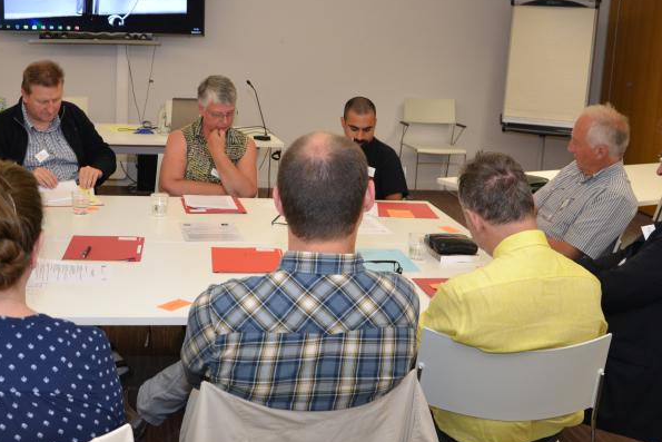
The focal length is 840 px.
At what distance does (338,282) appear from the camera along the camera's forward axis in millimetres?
1778

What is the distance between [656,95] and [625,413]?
6013 millimetres

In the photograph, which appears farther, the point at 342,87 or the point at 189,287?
the point at 342,87

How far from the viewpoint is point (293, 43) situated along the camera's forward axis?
26.2ft

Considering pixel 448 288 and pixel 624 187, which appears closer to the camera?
pixel 448 288

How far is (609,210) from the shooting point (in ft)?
11.4

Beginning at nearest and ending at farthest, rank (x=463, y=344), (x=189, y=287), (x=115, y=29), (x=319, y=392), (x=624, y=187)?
1. (x=319, y=392)
2. (x=463, y=344)
3. (x=189, y=287)
4. (x=624, y=187)
5. (x=115, y=29)

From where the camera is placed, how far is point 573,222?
3.64 meters

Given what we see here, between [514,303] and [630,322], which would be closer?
[514,303]

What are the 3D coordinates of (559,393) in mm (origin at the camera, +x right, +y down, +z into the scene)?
(562, 426, 2133)

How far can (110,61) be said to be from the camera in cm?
760

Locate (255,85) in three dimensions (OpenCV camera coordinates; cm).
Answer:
(-72, -130, 796)

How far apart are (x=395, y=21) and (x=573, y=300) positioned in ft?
20.9

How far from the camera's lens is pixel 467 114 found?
8697 millimetres

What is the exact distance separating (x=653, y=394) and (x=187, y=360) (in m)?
1.69

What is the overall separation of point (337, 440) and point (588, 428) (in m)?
2.18

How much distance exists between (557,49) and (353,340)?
7.02 metres

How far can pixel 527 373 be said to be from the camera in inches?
81.8

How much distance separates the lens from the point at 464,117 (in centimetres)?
870

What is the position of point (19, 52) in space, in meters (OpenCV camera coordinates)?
(-2.78, -1.50, 7.30)

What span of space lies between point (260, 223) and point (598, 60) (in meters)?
6.39

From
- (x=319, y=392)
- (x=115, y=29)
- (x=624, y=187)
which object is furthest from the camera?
(x=115, y=29)

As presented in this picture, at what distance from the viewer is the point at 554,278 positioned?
2158 millimetres
